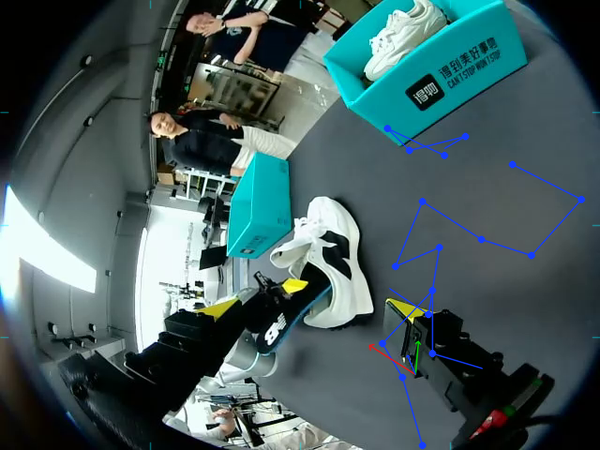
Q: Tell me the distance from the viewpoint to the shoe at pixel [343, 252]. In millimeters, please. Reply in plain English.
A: Judging by eye, the shoe at pixel [343, 252] is 365 mm from the camera.
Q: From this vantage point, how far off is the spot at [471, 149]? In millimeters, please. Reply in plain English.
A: Seen from the camera, the spot at [471, 149] lies at a depth of 213 mm.
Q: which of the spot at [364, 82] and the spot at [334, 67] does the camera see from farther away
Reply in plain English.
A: For the spot at [364, 82] versus the spot at [334, 67], the deeper object is the spot at [364, 82].
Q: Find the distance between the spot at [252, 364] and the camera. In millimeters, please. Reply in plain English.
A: The estimated depth of the spot at [252, 364] from the camera is 371 mm.
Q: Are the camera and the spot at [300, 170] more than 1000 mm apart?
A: no
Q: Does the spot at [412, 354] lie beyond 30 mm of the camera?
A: yes
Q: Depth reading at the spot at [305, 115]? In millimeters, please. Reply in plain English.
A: The camera sees the spot at [305, 115] at a depth of 2558 mm.
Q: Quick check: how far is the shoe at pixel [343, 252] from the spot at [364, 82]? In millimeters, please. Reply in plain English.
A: The spot at [364, 82] lies at a distance from the shoe at pixel [343, 252] of about 468 mm.
